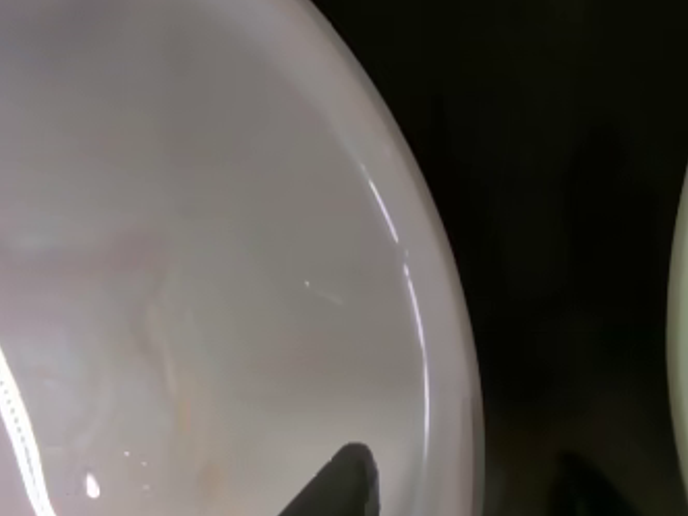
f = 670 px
true distance pixel 237,173 to pixel 575,179 = 59 mm
relative depth pixel 71,119 wrt pixel 575,179 = 30 mm
est. distance pixel 162,293 to pixel 409,417 = 53 mm
estimated depth of pixel 162,293 = 135 mm
range to pixel 676,452 = 103 mm
pixel 237,173 camera depth = 124 mm
pixel 494,295 depth (from camera) = 112 mm
